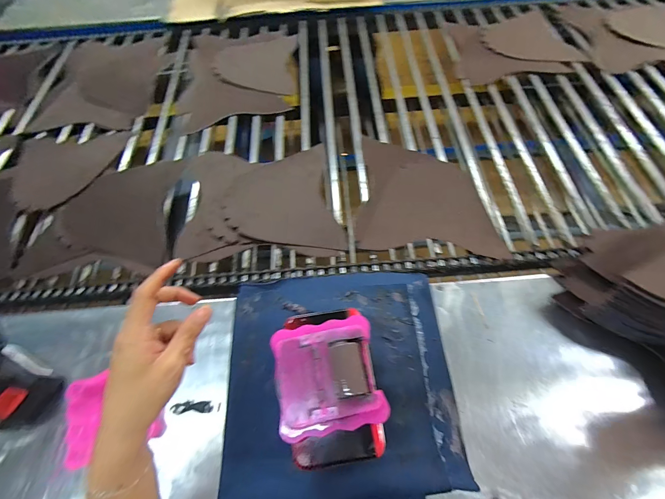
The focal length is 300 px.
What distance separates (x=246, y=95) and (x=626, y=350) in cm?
87.2

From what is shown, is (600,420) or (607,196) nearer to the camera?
(600,420)

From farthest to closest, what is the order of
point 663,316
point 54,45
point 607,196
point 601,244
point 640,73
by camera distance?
point 54,45
point 640,73
point 607,196
point 601,244
point 663,316

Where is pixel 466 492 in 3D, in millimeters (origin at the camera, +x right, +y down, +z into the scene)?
(162, 294, 367)

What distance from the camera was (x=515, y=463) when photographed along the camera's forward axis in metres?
0.38

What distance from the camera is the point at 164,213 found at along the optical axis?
599 millimetres

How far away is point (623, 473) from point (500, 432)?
149 millimetres

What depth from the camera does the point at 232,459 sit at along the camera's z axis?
38.8 cm

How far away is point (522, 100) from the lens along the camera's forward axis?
2.357 ft

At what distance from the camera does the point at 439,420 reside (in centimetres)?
39.9

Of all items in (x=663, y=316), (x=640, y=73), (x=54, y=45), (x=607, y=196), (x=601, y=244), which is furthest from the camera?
(x=54, y=45)

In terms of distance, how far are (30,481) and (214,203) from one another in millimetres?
465

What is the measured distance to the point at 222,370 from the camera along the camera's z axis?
43.9 centimetres

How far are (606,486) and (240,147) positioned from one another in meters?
0.81

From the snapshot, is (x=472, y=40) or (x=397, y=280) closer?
(x=397, y=280)

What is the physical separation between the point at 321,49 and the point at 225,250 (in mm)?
637

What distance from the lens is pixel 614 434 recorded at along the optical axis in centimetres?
39.4

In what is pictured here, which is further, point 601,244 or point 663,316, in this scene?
point 601,244

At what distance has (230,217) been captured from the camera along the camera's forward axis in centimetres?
57.8

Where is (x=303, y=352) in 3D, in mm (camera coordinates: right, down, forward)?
(-31, 110, 323)

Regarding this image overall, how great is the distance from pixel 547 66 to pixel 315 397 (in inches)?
36.89

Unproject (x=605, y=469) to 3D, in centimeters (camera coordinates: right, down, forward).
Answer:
(34.0, 27.4, 37.9)

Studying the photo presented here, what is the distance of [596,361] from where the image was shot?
16.98 inches
